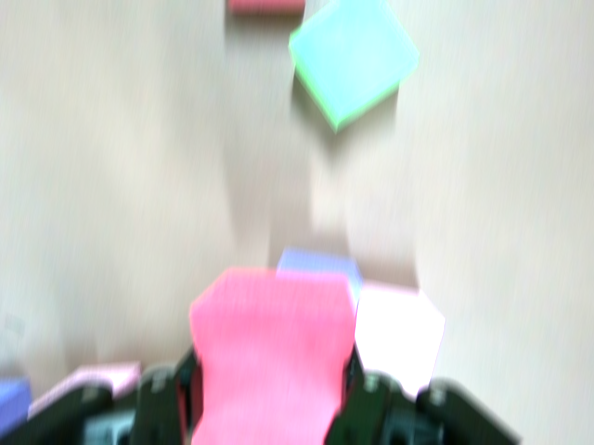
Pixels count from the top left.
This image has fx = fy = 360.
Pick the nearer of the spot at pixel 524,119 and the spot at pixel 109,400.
Of the two, the spot at pixel 524,119 and the spot at pixel 109,400, the one nearest the camera is the spot at pixel 109,400.

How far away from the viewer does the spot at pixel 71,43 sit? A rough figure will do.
The image puts the spot at pixel 71,43 at a depth of 12 inches.

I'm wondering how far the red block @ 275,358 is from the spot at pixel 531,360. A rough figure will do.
The estimated distance from the red block @ 275,358 to the spot at pixel 531,360 is 11 inches.

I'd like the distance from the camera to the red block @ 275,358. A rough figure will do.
From the look of it, the red block @ 275,358 is 5 inches from the camera.

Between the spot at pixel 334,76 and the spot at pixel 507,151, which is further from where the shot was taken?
Of the spot at pixel 507,151 and the spot at pixel 334,76, the one with the larger depth is the spot at pixel 507,151.

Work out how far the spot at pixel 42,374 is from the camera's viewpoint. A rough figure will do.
From the viewpoint of this photo, the spot at pixel 42,374 is 13 inches away.

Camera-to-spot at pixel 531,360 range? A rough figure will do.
The distance between the lens and the spot at pixel 531,360 is 12 inches.

